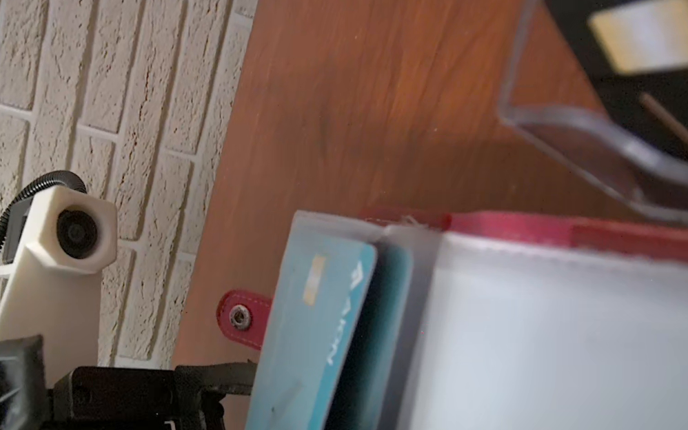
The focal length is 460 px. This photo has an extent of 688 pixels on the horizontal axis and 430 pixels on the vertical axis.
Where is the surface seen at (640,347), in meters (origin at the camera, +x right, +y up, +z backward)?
(0.031, -0.014, -0.058)

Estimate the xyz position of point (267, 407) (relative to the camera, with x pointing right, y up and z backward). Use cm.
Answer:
(-1.7, -4.0, -9.9)

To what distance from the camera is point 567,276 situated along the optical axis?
0.213 feet

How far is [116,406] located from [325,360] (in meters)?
0.127

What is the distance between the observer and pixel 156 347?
563 millimetres

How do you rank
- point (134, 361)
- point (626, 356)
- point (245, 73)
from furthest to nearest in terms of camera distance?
1. point (134, 361)
2. point (245, 73)
3. point (626, 356)

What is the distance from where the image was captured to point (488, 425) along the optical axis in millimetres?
67

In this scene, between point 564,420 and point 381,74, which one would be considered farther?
point 381,74

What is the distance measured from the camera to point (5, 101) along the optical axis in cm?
44.2

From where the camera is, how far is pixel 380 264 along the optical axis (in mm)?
83

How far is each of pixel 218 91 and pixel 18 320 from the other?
0.416 meters

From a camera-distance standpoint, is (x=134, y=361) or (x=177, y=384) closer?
(x=177, y=384)

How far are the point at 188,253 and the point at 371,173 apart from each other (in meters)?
0.441

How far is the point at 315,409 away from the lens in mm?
82

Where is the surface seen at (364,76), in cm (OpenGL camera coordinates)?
(0.5, 5.1, -19.9)

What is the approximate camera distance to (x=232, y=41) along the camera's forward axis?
53.5cm

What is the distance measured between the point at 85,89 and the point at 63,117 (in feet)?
0.123

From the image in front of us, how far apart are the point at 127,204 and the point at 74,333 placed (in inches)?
14.65

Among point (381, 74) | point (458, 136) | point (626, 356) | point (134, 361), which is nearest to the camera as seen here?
point (626, 356)

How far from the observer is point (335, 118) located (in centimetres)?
21.4

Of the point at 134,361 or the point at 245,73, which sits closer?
the point at 245,73

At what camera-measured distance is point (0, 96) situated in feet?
1.441

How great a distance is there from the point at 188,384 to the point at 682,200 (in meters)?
0.174
